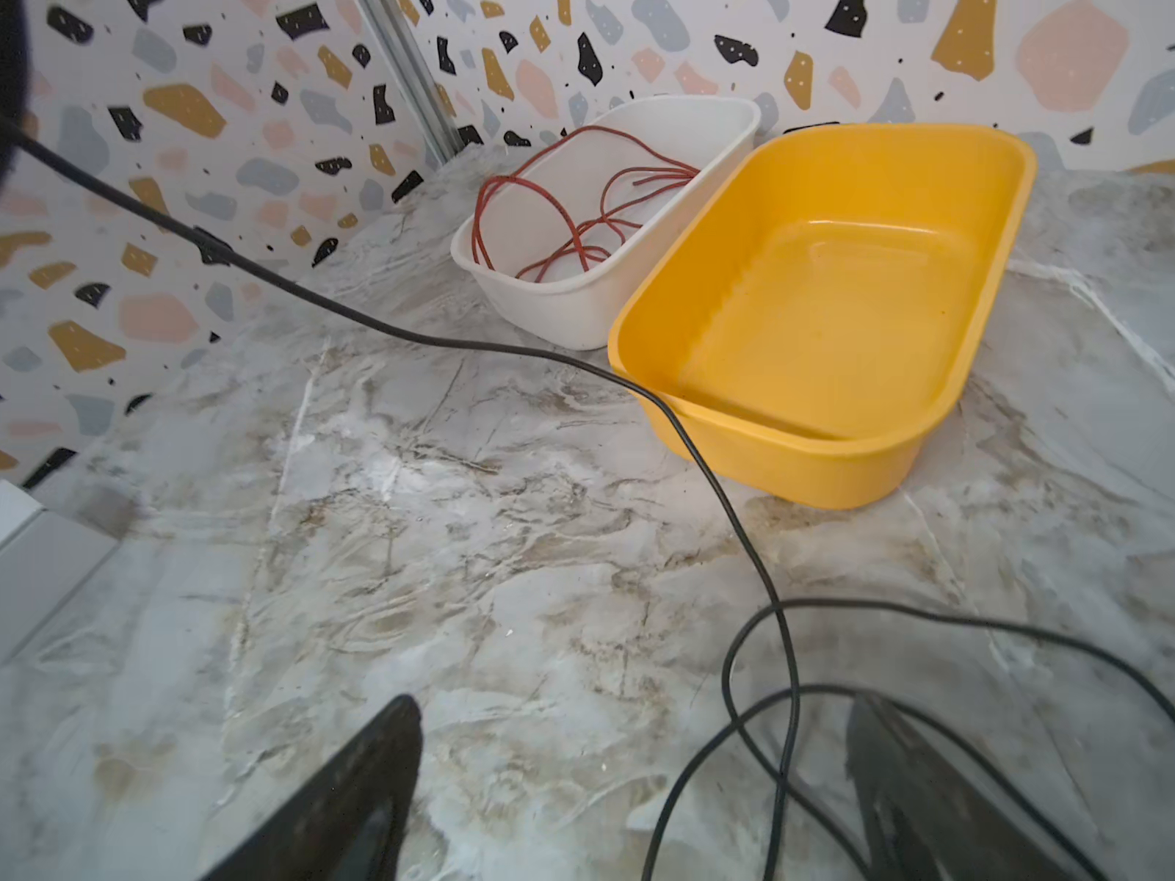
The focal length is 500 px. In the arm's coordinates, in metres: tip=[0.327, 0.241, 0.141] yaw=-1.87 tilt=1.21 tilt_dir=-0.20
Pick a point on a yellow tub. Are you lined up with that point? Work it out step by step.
Yellow tub: at (804, 322)
Spot straight below the gripper: (712, 812)
Gap right in the image ≈ 0.089 m
Gap up in the image ≈ 0.236 m
Image right, in the arm's axes = (cos(yaw), sin(yaw)) = (cos(-1.87), sin(-1.87)) = (-0.295, -0.956)
Image up, in the arm's axes = (-sin(yaw), cos(yaw)) = (0.956, -0.295)
Move = gap right × image right + gap up × image up = 0.089 × (-0.295, -0.956) + 0.236 × (0.956, -0.295) = (0.199, -0.155) m
New position = tip + move = (0.327, 0.241) + (0.199, -0.155) = (0.526, 0.086) m
Length of the move = √(0.199² + (-0.155)²) = 0.252 m
Lined up (within 0.02 m)? 0.252 ≥ 0.02, so no
